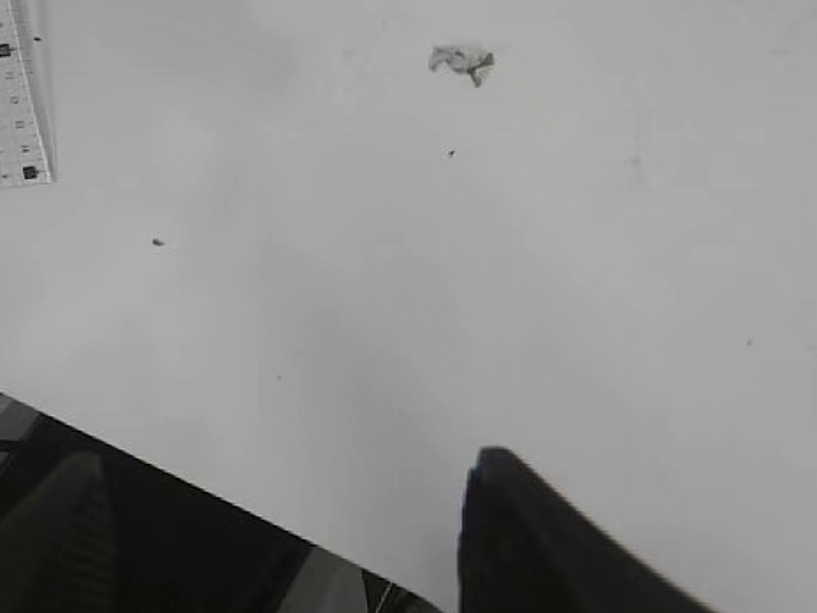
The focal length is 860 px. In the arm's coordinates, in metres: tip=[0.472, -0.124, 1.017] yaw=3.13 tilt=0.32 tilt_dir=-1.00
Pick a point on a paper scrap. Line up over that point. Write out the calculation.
Paper scrap: at (461, 64)
Spot straight below the gripper: (370, 266)
Gap right in the picture ≈ 0.033 m
Gap up in the picture ≈ 0.078 m
Picture right, in the arm's axes = (cos(yaw), sin(yaw)) = (cos(3.13), sin(3.13)) = (-1.000, 0.012)
Picture up, in the arm's axes = (-sin(yaw), cos(yaw)) = (-0.012, -1.000)
Move = gap right × picture right + gap up × picture up = 0.033 × (-1.000, 0.012) + 0.078 × (-0.012, -1.000) = (-0.034, -0.078) m
Goal = tip + move = (0.472, -0.124) + (-0.034, -0.078) = (0.438, -0.202) m
Length of the move = √((-0.034)² + (-0.078)²) = 0.085 m
Lined up already (within 0.02 m)? 0.085 ≥ 0.02, so no
